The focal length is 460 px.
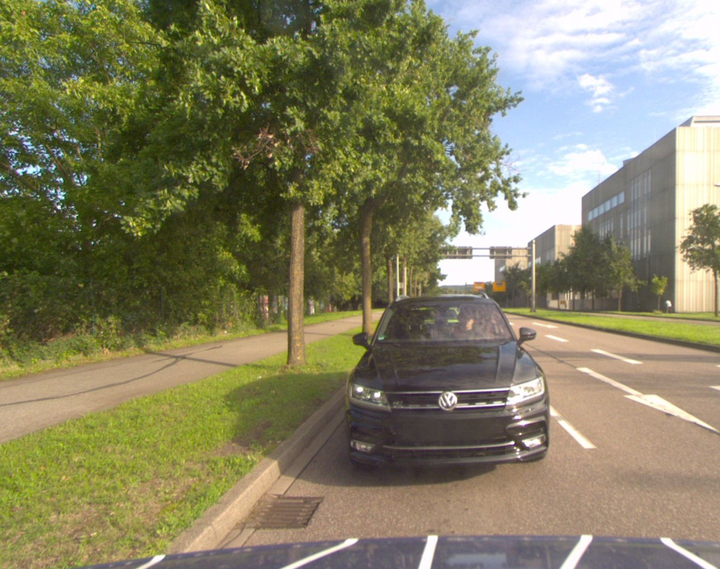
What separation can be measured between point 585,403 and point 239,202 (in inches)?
381

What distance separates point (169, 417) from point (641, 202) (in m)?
73.0

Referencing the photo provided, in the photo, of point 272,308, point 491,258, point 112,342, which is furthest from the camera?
point 491,258

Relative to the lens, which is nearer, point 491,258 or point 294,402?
point 294,402

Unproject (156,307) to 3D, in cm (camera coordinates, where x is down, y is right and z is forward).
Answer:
(77, -609, 1526)

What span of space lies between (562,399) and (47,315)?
10464 millimetres

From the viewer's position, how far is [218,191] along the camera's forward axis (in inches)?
294

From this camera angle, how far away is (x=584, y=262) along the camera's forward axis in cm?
6079

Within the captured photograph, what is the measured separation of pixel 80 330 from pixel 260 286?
13.8 metres

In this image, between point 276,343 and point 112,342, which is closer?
point 112,342

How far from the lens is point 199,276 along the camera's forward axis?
16176mm

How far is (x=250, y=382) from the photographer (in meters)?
9.28

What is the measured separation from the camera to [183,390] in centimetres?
883

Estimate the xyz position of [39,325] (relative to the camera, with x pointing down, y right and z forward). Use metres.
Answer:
(0.91, -6.62, 10.86)

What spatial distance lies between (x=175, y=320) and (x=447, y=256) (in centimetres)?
2626

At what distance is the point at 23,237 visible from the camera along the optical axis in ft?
40.7

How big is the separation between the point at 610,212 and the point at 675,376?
3042 inches

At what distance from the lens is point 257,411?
6.70 metres

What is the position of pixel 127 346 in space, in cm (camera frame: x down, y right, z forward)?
(164, -582, 1284)

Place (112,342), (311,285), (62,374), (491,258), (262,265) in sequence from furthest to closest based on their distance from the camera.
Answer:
(491,258), (311,285), (262,265), (112,342), (62,374)

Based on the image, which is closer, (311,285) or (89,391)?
(89,391)

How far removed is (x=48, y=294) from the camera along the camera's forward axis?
1108 cm

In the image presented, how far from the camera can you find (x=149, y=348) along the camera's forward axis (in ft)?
44.4
